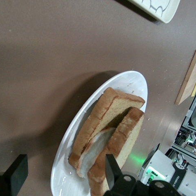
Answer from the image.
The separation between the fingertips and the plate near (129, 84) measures 14.2 centimetres.
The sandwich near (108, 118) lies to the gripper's right.
